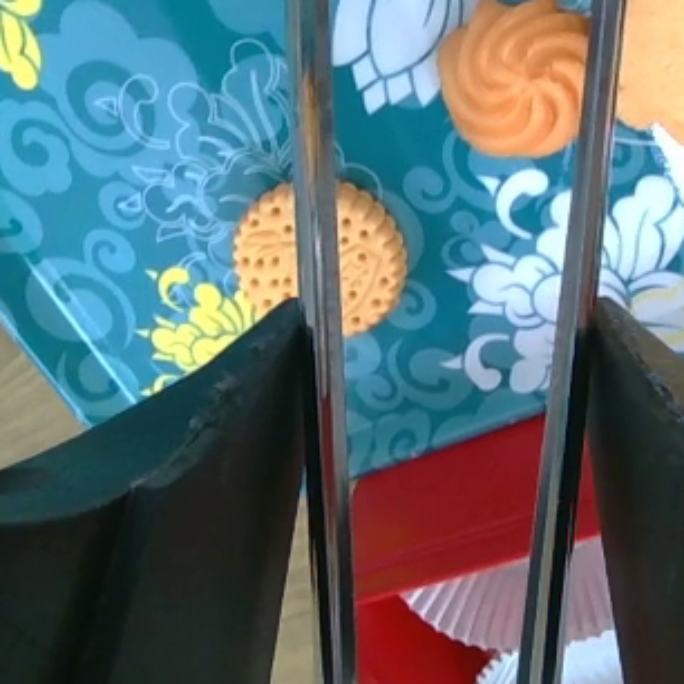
1. In a Cartesian frame with y pointing up over the image, would subtracting the y of the white paper cup seen at (477, 609) from the y of the swirly orange cookie seen at (510, 63) give a positive or negative number?
Positive
2. Is the white paper cup seen at (477, 609) most distant from the right or left edge of the photo?
Left
3. If the white paper cup seen at (477, 609) were stacked directly on top of the round tan cookie seen at (372, 242), which way would the white paper cup seen at (477, 609) have to shift sideways in the image: right or left?
Left
4. Splitting the image down the middle and listing items per half, on which half's list, left or right, does the swirly orange cookie seen at (510, 63) appear?
Right
5. Approaching the round tan cookie seen at (372, 242) to sweep it over to the swirly orange cookie seen at (510, 63): come at it from the right or left, in camera terms?
Left
